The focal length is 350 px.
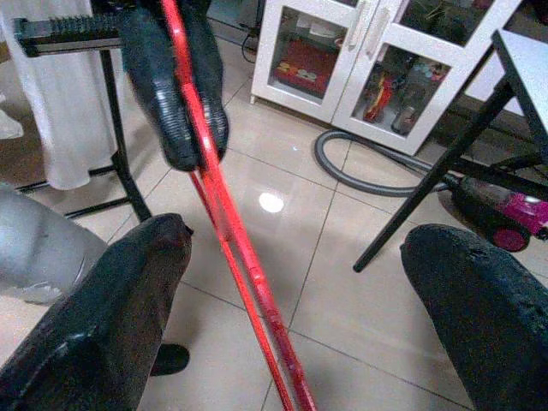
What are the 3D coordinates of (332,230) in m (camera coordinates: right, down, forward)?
(0.184, 0.091, 1.069)

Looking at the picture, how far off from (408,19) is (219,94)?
1205 millimetres

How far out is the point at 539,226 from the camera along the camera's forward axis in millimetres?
1057

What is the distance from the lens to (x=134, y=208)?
96.8 cm

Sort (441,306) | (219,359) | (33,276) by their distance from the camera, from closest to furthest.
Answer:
(441,306), (33,276), (219,359)

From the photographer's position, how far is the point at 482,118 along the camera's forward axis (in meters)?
0.633

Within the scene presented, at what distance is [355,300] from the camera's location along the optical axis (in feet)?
3.072

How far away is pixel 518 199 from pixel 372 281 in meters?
0.554

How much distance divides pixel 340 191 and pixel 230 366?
66.0cm

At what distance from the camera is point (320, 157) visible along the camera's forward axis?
124.7cm

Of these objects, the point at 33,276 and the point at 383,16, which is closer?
the point at 33,276

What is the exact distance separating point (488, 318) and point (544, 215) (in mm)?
1263

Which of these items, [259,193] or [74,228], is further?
[259,193]

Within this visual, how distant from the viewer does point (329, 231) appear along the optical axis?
41.91 inches

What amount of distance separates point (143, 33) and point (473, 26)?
1.213 metres

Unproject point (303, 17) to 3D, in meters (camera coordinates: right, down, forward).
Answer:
(0.106, -0.637, 1.190)

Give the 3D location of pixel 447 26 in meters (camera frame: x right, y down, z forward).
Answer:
(0.540, -0.543, 1.063)

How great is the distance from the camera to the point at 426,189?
752 millimetres

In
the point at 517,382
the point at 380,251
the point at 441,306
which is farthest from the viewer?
the point at 380,251

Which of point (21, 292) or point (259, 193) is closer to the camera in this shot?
point (21, 292)

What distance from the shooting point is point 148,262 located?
75 mm

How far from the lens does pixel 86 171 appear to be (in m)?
0.898

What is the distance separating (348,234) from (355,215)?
8.8 centimetres
